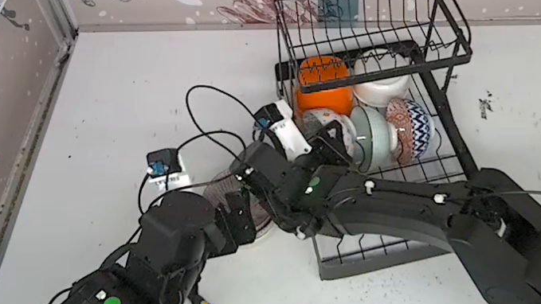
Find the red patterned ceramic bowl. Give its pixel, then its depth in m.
(412, 126), 0.932 m
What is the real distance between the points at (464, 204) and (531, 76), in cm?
66.4
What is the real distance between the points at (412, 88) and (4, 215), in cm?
76.8
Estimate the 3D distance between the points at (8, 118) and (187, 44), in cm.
37.7
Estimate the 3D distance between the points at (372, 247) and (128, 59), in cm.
64.3
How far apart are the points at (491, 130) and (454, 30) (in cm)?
26.0
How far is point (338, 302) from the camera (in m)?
0.868
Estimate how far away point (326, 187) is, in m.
0.700
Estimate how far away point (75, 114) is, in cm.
109.4
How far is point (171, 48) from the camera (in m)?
1.209
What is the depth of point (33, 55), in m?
1.182
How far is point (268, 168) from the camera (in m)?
0.744
